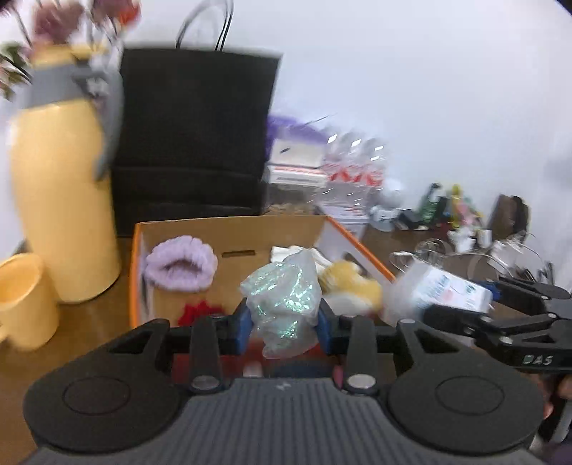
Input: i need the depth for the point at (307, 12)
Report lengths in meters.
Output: 0.378 meters.
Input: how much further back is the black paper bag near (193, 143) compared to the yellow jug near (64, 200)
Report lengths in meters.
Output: 0.167 meters.
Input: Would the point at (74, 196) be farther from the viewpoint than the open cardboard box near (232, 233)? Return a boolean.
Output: False
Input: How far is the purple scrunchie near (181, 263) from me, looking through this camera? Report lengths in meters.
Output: 0.341 meters.
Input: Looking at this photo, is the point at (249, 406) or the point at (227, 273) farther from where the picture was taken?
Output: The point at (227, 273).
